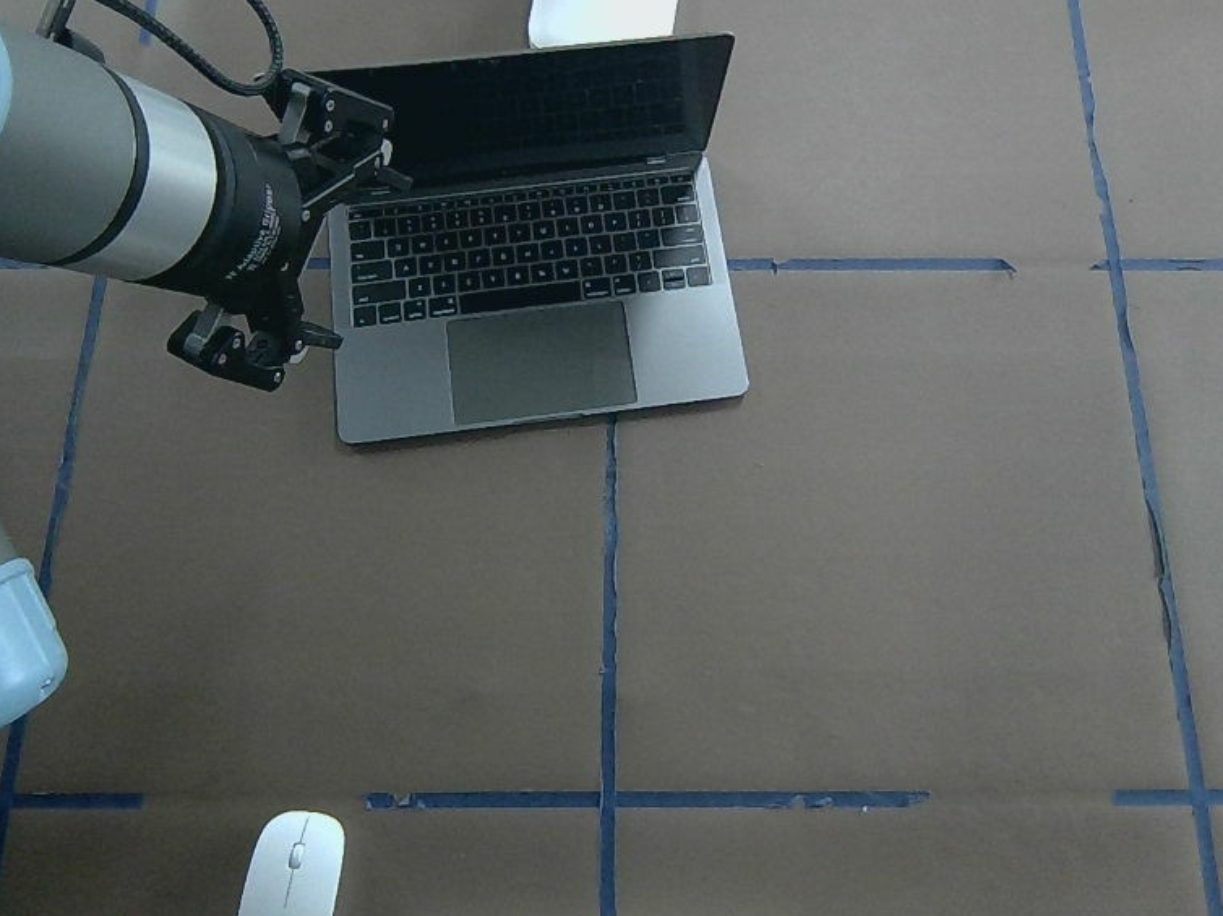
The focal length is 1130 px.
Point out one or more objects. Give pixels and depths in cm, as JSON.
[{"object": "grey open laptop", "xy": [514, 235], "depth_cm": 89.5}, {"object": "white computer mouse", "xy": [289, 905], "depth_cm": 70.6}]
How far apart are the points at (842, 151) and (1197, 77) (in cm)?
31.8
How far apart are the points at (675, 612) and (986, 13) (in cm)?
58.8
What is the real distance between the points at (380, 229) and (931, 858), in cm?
60.8
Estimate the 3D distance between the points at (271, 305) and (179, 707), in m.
0.37
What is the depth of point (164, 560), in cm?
81.5
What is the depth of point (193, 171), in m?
0.42
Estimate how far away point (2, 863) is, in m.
0.74
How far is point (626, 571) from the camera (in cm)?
81.3
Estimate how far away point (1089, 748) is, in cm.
77.1
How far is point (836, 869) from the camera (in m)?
0.74
